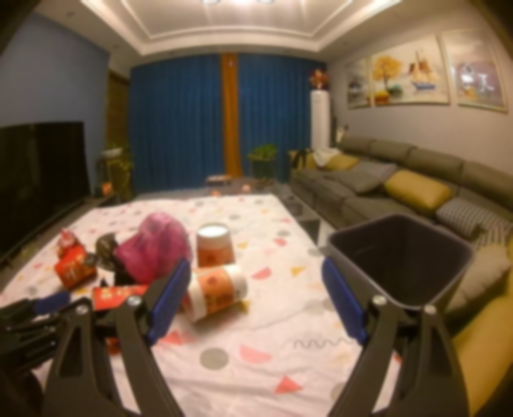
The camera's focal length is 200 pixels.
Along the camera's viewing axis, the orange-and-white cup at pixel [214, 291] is 0.22 metres out.
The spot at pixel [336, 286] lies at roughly 0.09 metres from the camera.
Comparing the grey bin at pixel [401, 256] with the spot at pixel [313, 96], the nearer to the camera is the grey bin at pixel [401, 256].
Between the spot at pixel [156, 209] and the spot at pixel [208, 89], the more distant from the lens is the spot at pixel [208, 89].
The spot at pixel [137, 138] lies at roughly 2.88 metres from the camera.
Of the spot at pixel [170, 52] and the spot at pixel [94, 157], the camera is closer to the spot at pixel [94, 157].
